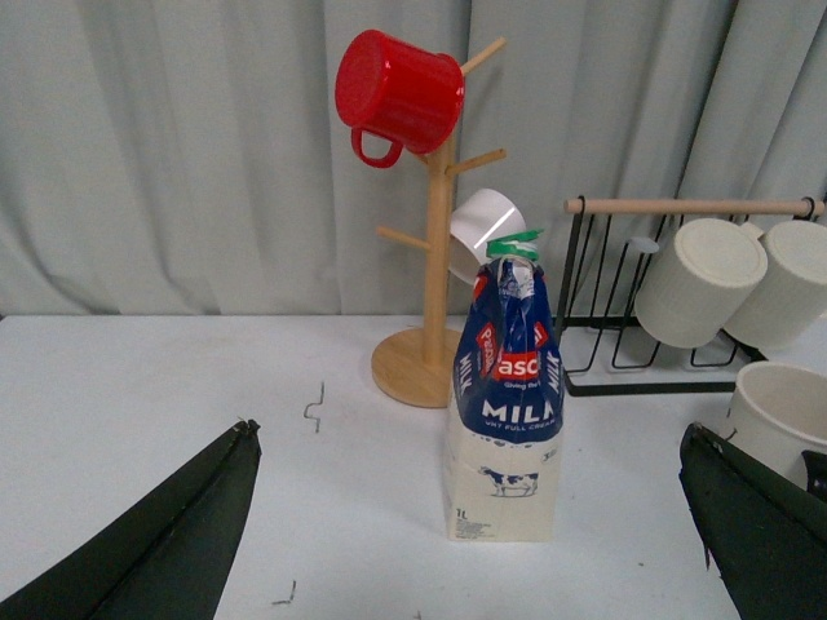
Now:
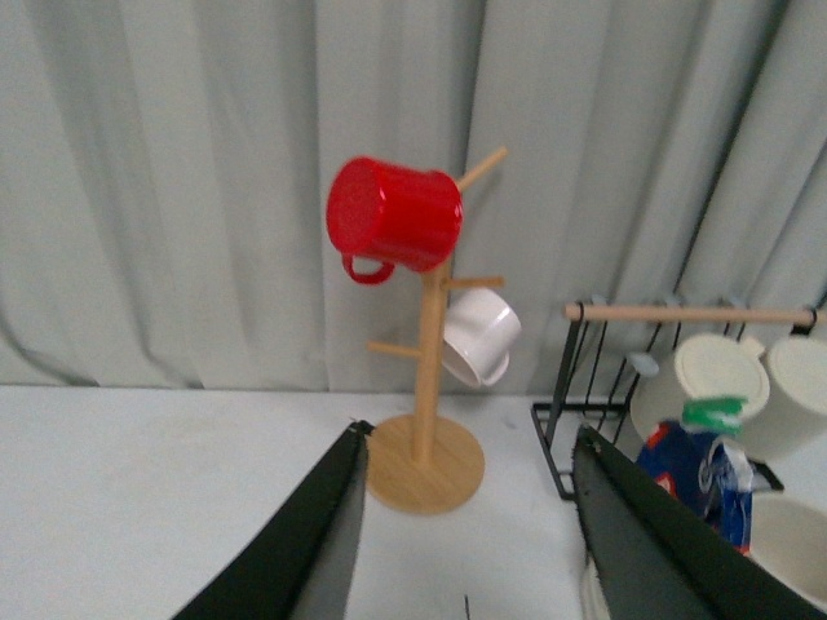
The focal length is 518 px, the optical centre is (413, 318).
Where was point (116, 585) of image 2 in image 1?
[147, 468]
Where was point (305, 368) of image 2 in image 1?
[318, 288]
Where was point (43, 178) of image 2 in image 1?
[64, 89]
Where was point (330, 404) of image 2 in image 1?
[342, 325]
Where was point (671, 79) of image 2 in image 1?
out of view
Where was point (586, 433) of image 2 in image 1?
on the gripper
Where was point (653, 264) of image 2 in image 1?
[653, 165]
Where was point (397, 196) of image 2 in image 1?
[401, 67]
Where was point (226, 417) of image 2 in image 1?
[244, 336]
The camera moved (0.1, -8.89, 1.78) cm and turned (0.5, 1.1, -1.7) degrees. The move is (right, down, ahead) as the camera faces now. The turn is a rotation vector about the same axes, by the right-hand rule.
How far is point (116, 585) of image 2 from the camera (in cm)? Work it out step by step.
In image 1: (147, 468)
Lens distortion: small
Without the rotation = (147, 468) rotated by (-0.5, -1.1, 1.7) degrees = (129, 466)
Parallax in y = 466 − 585 = -119 px
Pixels from centre = 466 − 318 = 148 px
Depth = (focal length × move down − pixels from centre × move ahead) ÷ parallax = (518 × (-8.89) − 148 × 1.78) ÷ (-119) = (-4605.02 − 263.44) ÷ (-119) = -4868.46 ÷ (-119) = 40.9 cm
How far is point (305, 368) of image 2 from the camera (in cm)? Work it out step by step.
In image 1: (318, 288)
Lens distortion: small
Without the rotation = (318, 288) rotated by (-0.5, -1.1, 1.7) degrees = (309, 289)
Parallax in y = 289 − 368 = -79 px
Pixels from centre = 289 − 318 = -29 px
Depth = (focal length × move down − pixels from centre × move ahead) ÷ parallax = (518 × (-8.89) − (-29) × 1.78) ÷ (-79) = (-4605.02 − (-51.62)) ÷ (-79) = -4553.4 ÷ (-79) = 57.6 cm
